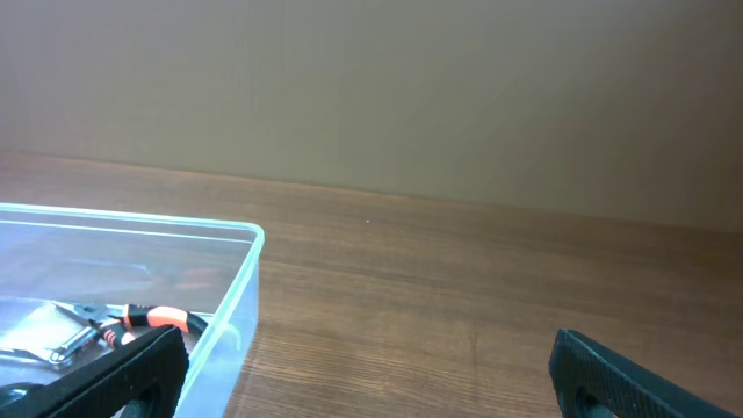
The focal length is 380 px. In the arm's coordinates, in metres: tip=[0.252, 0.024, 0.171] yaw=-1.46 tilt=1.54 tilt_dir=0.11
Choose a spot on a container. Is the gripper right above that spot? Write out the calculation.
Container: at (84, 256)
Spot straight below the gripper: below the picture
Offset right in the picture: about -0.252 m
Offset up in the picture: about 0.215 m
Picture right, in the arm's axes = (cos(yaw), sin(yaw)) = (cos(-1.46), sin(-1.46)) = (0.111, -0.994)
Picture up, in the arm's axes = (-sin(yaw), cos(yaw)) = (0.994, 0.111)
Move = offset right * picture right + offset up * picture up = -0.252 * (0.111, -0.994) + 0.215 * (0.994, 0.111) = (0.186, 0.274) m
Goal = tip + move = (0.252, 0.024) + (0.186, 0.274) = (0.438, 0.298) m
Distance to move = sqrt(0.186^2 + 0.274^2) = 0.331 m
Lined up (within 0.02 m)? 0.331 >= 0.02, so no
